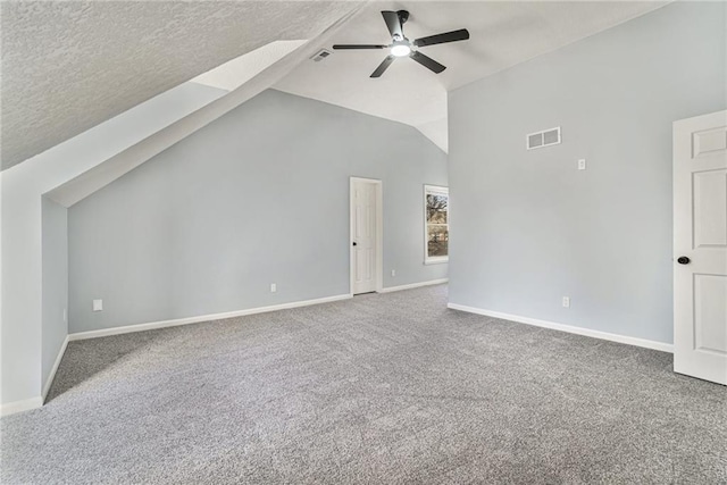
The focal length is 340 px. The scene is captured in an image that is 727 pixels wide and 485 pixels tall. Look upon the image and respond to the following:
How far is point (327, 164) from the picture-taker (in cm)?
540

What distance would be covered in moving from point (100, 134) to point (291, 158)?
109 inches

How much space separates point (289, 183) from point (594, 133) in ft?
12.4

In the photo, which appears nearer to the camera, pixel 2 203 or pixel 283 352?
pixel 2 203

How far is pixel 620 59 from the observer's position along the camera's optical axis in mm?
3240

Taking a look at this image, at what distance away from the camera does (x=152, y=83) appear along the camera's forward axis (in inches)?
64.8

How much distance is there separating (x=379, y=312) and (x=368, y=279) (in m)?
1.55

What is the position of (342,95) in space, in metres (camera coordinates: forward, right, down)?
(5.05, -0.31, -2.18)

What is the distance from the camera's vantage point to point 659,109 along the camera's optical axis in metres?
3.02

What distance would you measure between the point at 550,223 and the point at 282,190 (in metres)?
3.50

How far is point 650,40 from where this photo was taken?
3.06 meters

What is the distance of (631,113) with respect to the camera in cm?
319

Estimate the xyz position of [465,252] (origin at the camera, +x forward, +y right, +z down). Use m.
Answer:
(4.68, 1.40, 0.14)

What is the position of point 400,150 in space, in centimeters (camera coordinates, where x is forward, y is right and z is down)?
(643, 70, -174)

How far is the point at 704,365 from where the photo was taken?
247 cm

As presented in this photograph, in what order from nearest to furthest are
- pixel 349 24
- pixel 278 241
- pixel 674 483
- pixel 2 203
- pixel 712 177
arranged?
1. pixel 674 483
2. pixel 2 203
3. pixel 712 177
4. pixel 349 24
5. pixel 278 241

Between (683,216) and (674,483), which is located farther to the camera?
(683,216)

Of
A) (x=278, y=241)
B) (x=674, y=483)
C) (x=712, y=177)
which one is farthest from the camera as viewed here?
(x=278, y=241)

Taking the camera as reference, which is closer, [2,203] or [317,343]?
[2,203]

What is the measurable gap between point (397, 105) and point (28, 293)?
494 cm

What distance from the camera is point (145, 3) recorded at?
2.91 ft

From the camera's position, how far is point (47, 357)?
2.42m

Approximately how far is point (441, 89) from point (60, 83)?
4564mm
